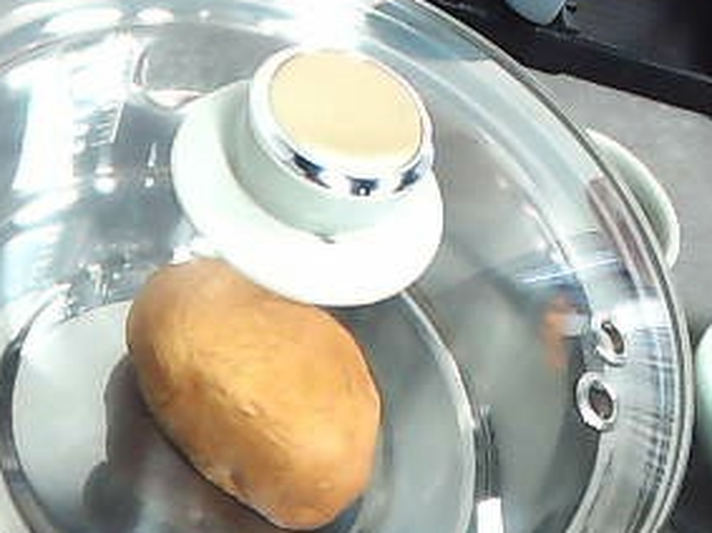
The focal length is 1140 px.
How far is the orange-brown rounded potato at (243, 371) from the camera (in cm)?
35.4
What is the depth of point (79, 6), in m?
0.349
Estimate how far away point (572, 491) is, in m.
0.322
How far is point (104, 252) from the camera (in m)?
0.405
